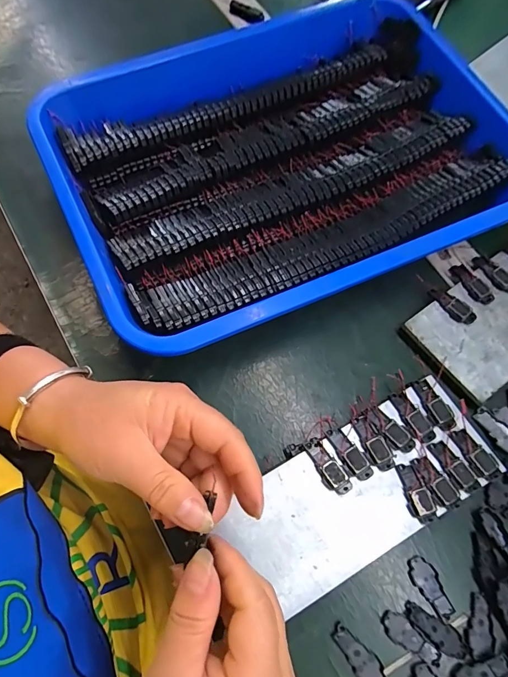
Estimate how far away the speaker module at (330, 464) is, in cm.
26.6
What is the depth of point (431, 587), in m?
0.26
